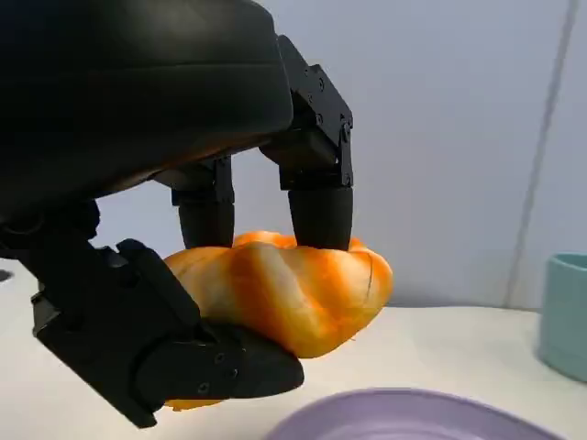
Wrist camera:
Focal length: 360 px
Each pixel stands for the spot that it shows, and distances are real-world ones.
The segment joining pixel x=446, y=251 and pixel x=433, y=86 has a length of 19.0 centimeters.
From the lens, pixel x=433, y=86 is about 38.9 centimeters away.
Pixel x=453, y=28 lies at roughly 37.2 centimeters from the camera.
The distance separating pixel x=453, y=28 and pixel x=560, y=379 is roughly 34.7 centimeters.
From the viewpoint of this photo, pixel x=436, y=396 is 21.8 centimeters away.
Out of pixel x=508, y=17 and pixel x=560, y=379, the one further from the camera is pixel x=508, y=17.
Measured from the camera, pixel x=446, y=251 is 43.0 centimeters away.
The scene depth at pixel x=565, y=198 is 40.1 centimeters.
